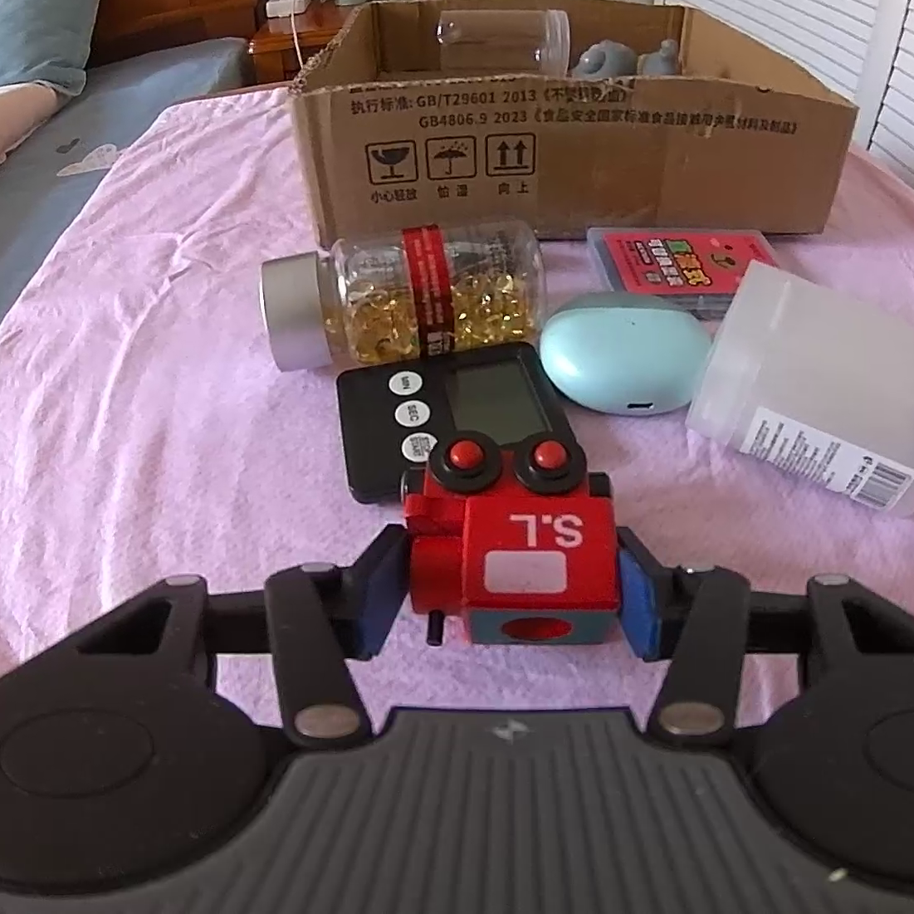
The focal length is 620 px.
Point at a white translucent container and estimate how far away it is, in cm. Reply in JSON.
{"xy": [818, 383], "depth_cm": 16.4}
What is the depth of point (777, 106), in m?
0.23
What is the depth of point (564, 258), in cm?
26.5
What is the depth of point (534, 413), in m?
0.20
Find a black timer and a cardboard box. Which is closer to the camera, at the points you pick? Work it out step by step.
Black timer: at (398, 409), depth: about 19.0 cm
Cardboard box: at (740, 139), depth: about 24.1 cm
Comparison: 19.0 < 24.1
Answer: black timer
